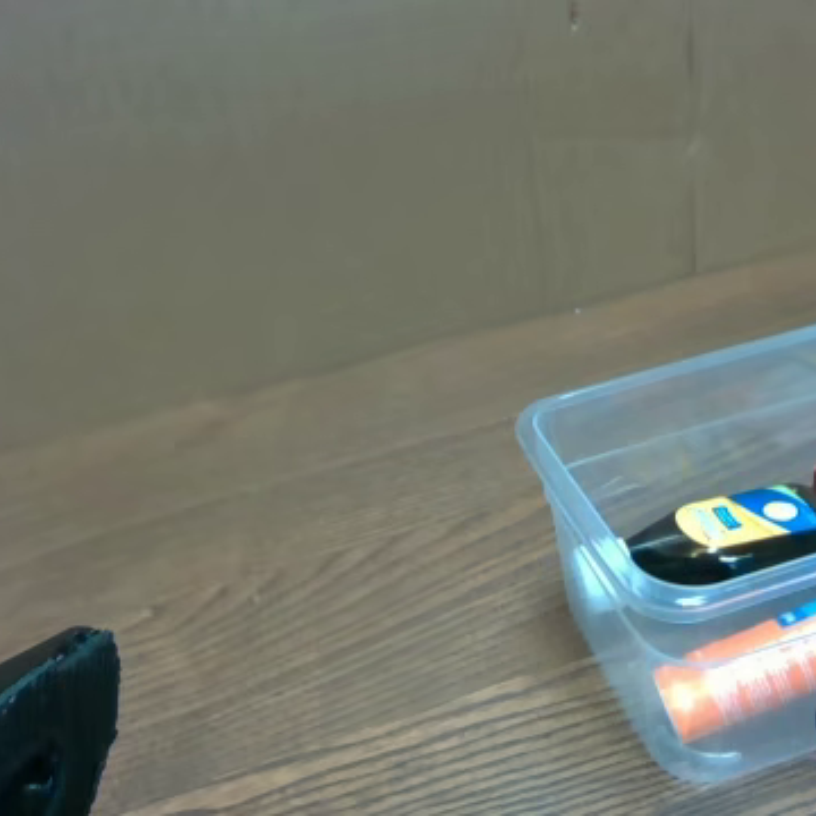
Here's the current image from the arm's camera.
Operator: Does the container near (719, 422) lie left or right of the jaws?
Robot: right
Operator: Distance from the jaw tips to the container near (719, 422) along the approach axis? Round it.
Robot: 22 centimetres
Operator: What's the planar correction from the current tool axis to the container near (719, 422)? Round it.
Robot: right 11 centimetres / down 8 centimetres
